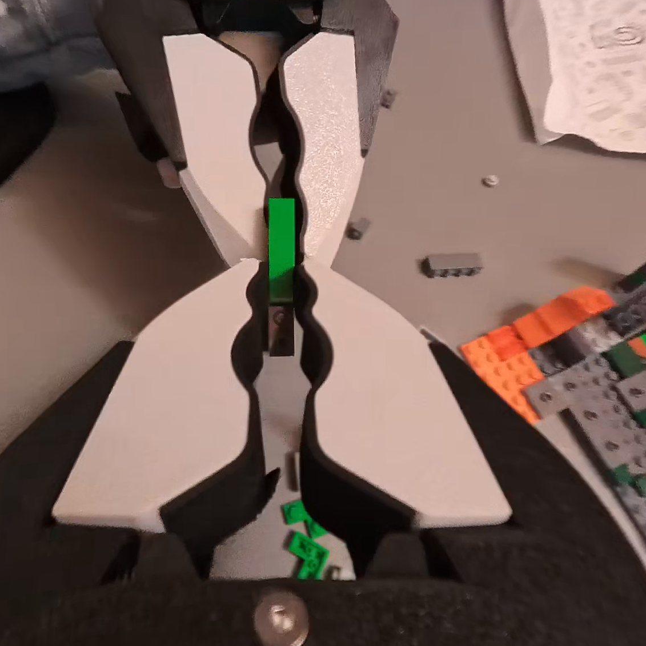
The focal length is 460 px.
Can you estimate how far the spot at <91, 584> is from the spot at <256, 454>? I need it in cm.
2.8 cm
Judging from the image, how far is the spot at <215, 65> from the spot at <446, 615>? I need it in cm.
14.8 cm
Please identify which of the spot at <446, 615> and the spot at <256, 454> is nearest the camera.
the spot at <446, 615>
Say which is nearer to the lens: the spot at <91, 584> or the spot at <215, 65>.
the spot at <91, 584>
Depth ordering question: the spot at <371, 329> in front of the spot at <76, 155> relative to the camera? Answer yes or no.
yes
